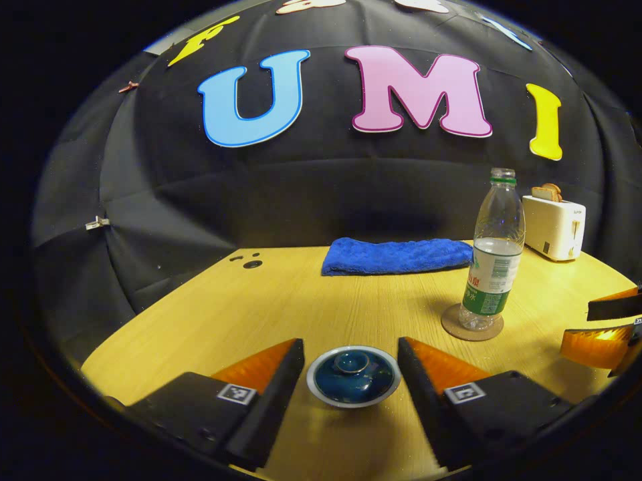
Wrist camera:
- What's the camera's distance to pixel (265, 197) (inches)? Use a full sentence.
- The depth of pixel (265, 197) is 23.3 inches.
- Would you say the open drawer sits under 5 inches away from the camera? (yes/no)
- The camera can't see the open drawer from here.
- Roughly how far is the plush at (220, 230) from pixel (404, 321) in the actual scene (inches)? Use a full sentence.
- I can't see the plush here.
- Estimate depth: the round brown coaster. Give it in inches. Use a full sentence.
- Looking through the camera, the round brown coaster is about 9.0 inches away.
